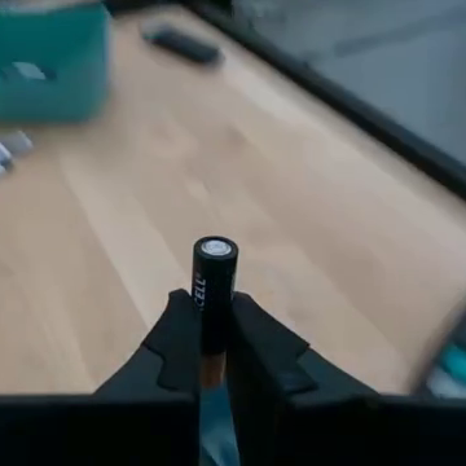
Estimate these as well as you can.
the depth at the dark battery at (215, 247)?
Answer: roughly 3.9 inches
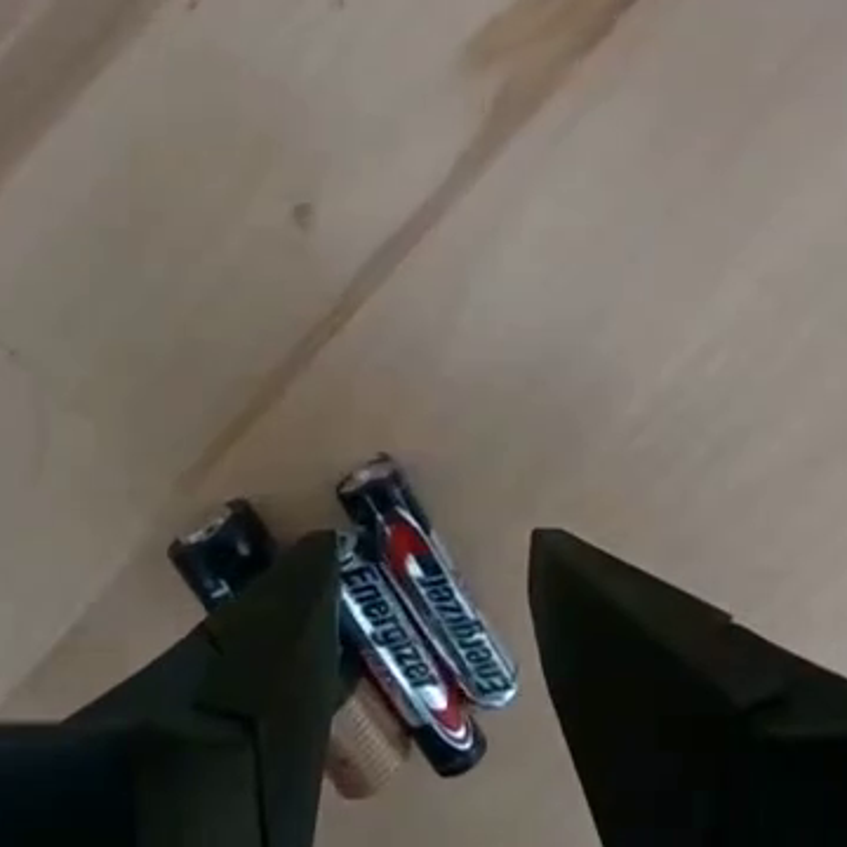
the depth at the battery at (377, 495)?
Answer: roughly 4.4 inches
